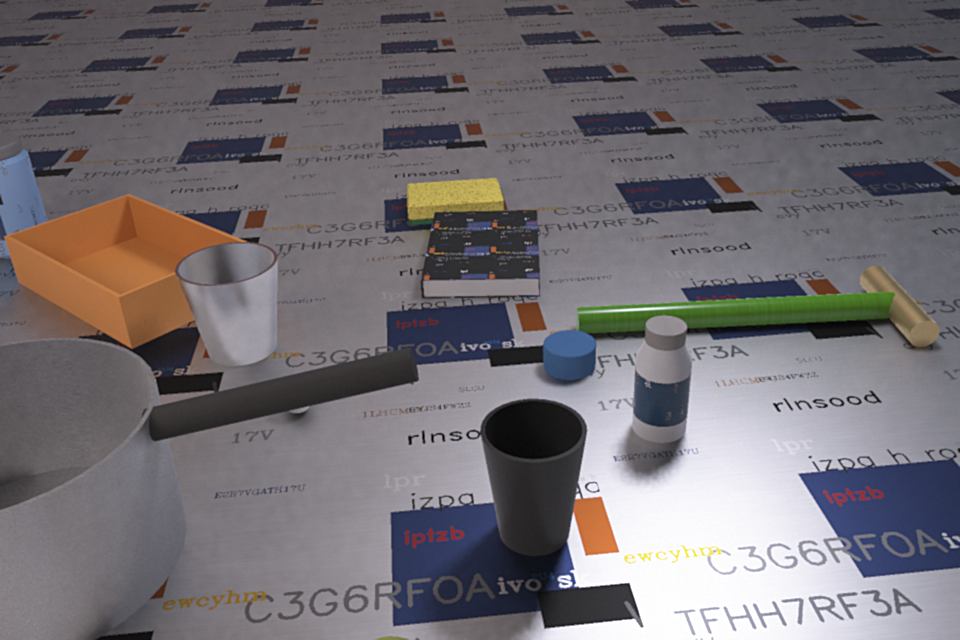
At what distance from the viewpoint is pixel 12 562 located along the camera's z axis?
1.663 ft

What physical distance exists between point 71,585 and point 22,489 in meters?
0.182

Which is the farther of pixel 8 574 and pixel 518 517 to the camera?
pixel 518 517

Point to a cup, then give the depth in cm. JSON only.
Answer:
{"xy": [534, 484], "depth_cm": 56.8}

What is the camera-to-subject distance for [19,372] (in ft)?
2.164

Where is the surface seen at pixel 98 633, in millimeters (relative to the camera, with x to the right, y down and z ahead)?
(-233, 192, 560)

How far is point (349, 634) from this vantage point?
21.90 inches

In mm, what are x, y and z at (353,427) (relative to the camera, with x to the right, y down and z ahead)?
(-102, 87, 742)

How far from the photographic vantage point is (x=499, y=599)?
57.6cm

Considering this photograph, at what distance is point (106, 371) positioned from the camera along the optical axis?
0.656 meters

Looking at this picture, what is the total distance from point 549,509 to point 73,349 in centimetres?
35.6

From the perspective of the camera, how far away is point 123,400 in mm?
662

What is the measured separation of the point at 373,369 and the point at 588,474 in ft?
0.679

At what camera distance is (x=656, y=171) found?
1221 millimetres

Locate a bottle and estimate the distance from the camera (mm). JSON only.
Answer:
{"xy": [662, 381], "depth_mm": 682}

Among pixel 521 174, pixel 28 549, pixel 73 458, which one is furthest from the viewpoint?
pixel 521 174

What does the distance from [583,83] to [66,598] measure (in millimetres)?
1292

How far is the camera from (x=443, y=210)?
1089mm

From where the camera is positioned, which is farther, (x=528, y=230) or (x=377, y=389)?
(x=528, y=230)
